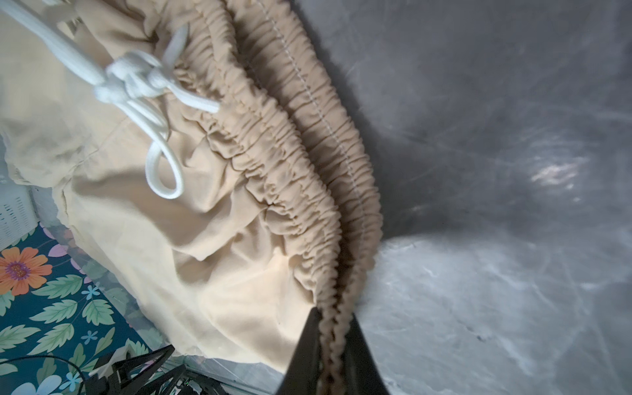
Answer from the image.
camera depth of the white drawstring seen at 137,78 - 4 in
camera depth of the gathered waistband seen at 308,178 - 4 in
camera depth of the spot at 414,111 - 3 in
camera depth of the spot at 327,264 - 4 in
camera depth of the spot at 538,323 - 4 in
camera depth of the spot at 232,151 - 4 in
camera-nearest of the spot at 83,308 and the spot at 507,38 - the spot at 507,38
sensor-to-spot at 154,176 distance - 6 in
